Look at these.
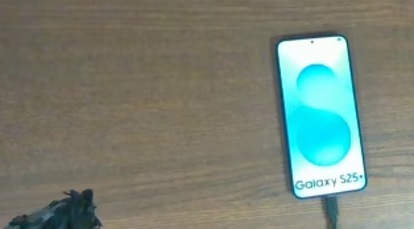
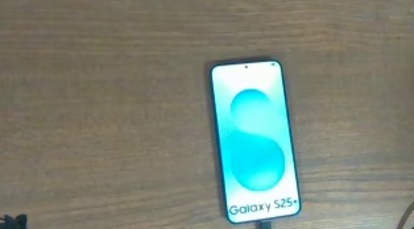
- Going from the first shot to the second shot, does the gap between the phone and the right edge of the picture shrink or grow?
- Grow.
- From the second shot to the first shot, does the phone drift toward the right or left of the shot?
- Right.
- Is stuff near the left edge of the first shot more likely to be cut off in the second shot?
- Yes.
